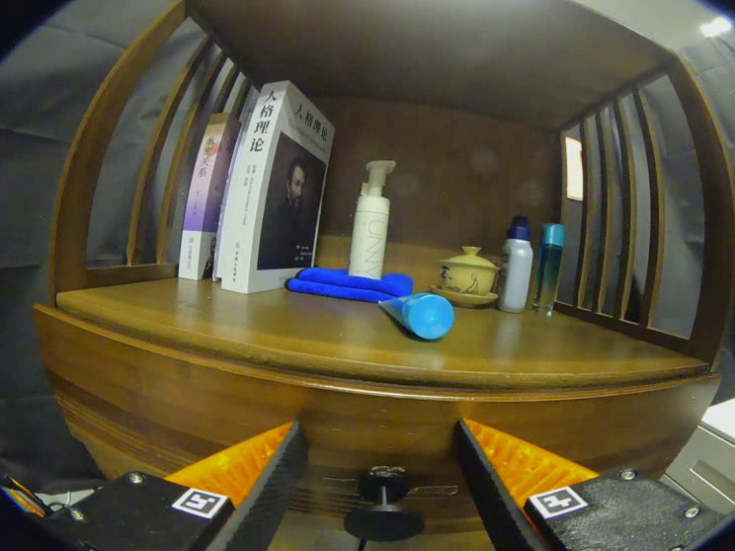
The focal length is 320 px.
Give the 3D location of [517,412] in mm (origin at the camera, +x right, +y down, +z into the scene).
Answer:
(76, 80, 139)

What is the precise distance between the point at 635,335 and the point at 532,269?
204 mm

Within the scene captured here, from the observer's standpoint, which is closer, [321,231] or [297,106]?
[297,106]

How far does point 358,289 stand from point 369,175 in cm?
17.4

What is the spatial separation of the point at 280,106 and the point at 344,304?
0.25 meters

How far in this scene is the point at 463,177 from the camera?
487 mm

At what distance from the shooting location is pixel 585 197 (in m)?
0.38

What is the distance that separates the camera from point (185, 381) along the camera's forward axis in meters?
0.15

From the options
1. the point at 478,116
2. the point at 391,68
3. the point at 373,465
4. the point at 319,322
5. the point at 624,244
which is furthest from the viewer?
the point at 478,116

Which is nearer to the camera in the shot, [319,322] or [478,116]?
[319,322]

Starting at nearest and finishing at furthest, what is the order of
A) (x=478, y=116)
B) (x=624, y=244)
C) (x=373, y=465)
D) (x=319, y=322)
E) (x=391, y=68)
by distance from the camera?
(x=373, y=465) < (x=319, y=322) < (x=624, y=244) < (x=391, y=68) < (x=478, y=116)

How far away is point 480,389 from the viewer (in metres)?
0.15

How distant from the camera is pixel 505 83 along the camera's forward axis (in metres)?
0.35

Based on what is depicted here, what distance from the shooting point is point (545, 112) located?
0.40 m

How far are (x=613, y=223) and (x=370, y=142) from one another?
1.276ft

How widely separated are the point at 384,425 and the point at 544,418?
87mm

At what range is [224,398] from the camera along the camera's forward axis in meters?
0.15

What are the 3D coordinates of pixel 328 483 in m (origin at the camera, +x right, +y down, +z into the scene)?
(-0.024, 0.133, 0.145)

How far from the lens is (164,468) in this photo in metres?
0.15

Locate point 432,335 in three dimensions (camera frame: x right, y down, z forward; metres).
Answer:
(0.041, 0.044, 0.201)

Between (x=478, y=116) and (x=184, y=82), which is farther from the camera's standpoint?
(x=478, y=116)

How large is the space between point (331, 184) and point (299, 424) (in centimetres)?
43.7

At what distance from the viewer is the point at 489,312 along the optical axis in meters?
0.35
